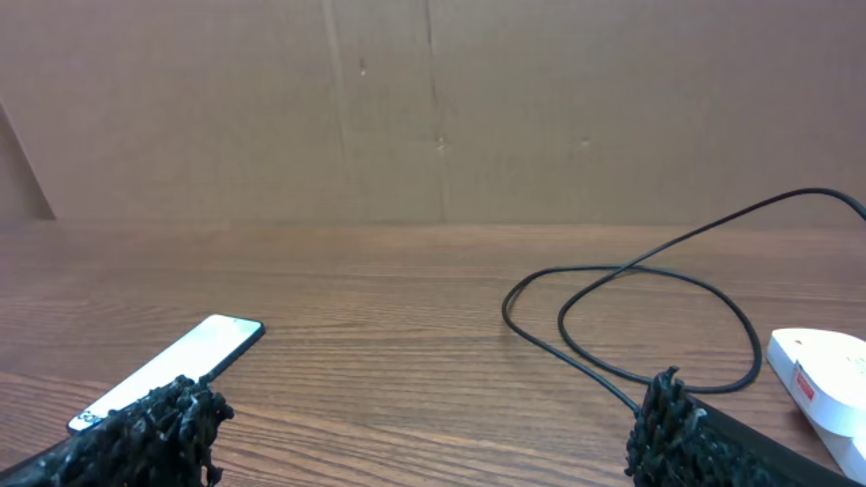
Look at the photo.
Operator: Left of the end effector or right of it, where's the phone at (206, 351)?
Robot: I'm going with left.
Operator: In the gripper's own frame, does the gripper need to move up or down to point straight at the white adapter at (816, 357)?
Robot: For pointing at the white adapter at (816, 357), the required vertical shift in the gripper's own frame is down.
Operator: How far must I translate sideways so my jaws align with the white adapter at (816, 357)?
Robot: For the white adapter at (816, 357): 25.8 centimetres to the right.
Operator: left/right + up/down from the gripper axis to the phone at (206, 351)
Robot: The in-plane displacement from the gripper axis to the phone at (206, 351) amounts to 21.4 centimetres to the left and 19.6 centimetres down.
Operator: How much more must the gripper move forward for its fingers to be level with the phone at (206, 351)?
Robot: It's 26.1 centimetres.
